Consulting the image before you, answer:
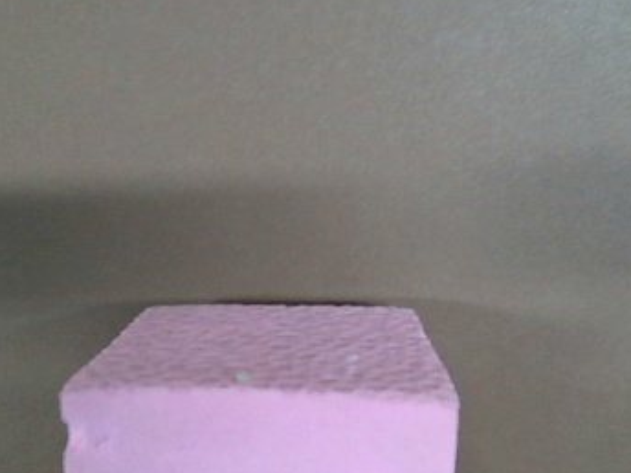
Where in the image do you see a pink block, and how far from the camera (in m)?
[259,450], 0.100 m

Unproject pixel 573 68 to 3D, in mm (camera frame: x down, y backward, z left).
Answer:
(-39, -166, -60)

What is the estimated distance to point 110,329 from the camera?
0.600 ft

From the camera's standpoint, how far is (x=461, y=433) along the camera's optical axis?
18.3 centimetres

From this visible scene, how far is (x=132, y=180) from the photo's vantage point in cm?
17.6

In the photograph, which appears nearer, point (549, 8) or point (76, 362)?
point (549, 8)

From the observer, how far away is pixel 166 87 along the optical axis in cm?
17.1

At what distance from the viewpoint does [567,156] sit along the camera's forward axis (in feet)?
0.556

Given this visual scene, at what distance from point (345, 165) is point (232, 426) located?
0.087 meters

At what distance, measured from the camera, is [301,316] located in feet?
0.525

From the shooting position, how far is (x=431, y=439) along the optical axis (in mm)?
99

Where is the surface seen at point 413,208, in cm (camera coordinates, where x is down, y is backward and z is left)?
(-0.7, -17.3, -2.4)

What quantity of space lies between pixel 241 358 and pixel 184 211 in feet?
0.220

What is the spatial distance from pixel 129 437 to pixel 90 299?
0.090m

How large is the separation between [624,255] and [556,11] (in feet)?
0.199

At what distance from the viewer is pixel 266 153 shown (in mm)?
172
